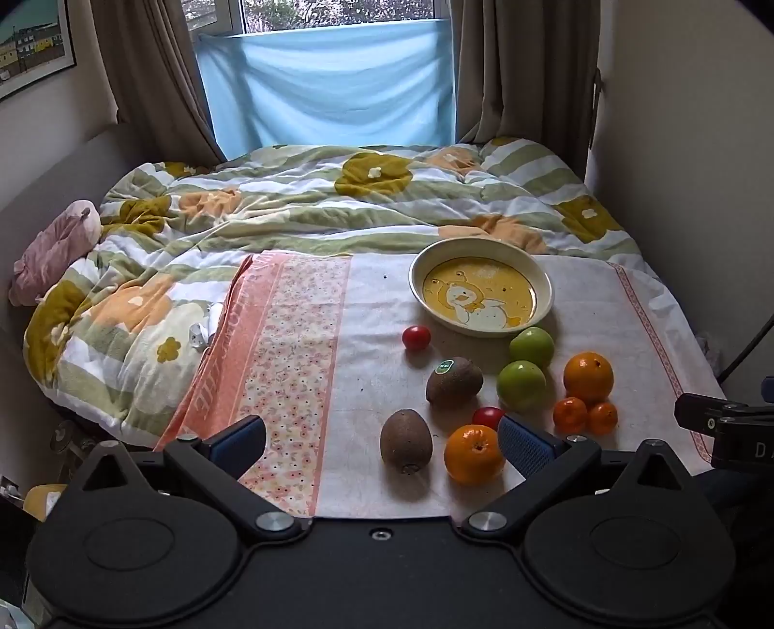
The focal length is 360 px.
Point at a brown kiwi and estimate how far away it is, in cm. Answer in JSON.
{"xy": [407, 440], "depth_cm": 32.3}
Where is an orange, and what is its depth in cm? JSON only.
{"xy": [474, 459], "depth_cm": 30.0}
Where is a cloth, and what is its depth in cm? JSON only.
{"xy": [307, 352], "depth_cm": 44.8}
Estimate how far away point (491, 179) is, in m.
1.048
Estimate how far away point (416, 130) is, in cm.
148.8
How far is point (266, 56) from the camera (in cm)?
120.7
